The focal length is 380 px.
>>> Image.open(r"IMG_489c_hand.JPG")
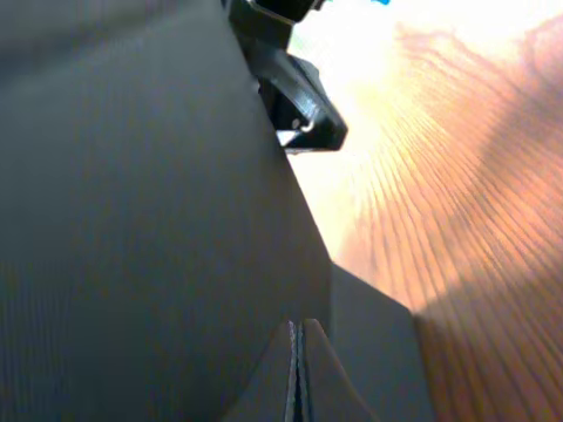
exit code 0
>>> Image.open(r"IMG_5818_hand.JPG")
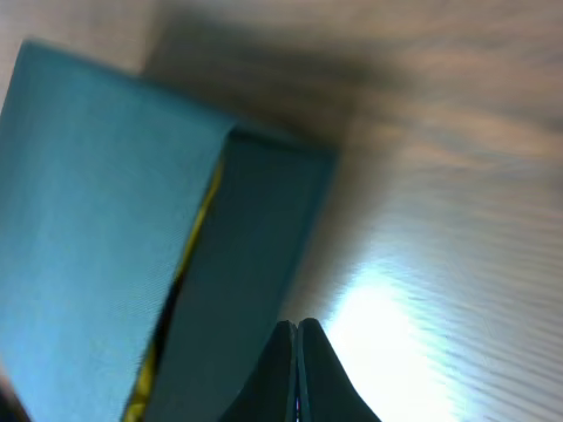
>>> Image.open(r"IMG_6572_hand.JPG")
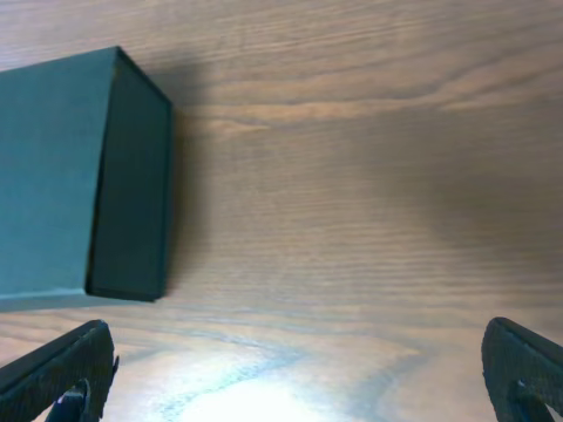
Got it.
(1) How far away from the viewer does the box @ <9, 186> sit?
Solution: 26.2 centimetres
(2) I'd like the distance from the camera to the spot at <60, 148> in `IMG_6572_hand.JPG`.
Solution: 26.1 centimetres
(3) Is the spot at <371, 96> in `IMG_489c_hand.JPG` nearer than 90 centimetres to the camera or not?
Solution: yes
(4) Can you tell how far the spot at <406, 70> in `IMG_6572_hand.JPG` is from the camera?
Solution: 30.8 centimetres
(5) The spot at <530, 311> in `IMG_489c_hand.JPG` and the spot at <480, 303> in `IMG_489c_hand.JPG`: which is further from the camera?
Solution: the spot at <480, 303> in `IMG_489c_hand.JPG`
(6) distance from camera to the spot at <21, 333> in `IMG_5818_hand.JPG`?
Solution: 20.5 centimetres
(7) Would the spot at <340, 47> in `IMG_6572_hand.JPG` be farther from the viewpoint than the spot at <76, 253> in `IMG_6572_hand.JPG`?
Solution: yes
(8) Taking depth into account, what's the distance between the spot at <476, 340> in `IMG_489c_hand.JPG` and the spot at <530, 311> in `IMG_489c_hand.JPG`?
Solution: 3.7 centimetres
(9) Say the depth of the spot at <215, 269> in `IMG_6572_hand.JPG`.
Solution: 30.2 centimetres
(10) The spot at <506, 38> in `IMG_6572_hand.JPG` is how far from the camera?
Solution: 29.4 centimetres
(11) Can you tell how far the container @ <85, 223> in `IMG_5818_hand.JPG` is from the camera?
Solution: 17.7 centimetres
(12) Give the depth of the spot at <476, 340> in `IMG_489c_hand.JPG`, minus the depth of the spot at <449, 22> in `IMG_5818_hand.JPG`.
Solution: 6.3 centimetres
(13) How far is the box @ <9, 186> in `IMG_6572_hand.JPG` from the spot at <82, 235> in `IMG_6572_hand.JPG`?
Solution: 7.5 centimetres
